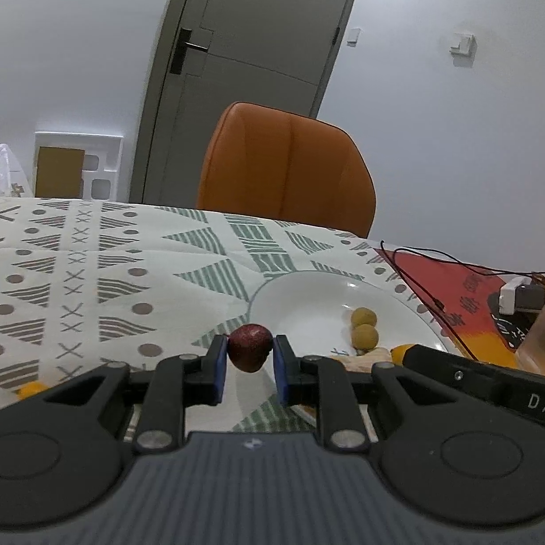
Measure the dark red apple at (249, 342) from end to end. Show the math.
True size ≈ 2.1 cm
Opposite edges: (237, 367), (259, 325)
Size in the image = sqrt((259 - 237)^2 + (367 - 325)^2) = 47 px
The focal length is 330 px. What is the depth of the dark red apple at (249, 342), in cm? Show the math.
Depth = focal length * true size / size in the image = 330 * 2.1 / 47 = 14.7 cm
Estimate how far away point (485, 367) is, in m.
0.117
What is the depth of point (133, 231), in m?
0.381
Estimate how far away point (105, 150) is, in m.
1.424
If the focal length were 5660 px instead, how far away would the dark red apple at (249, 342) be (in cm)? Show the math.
Depth = focal length * true size / size in the image = 5660 * 2.1 / 47 = 252.9 cm
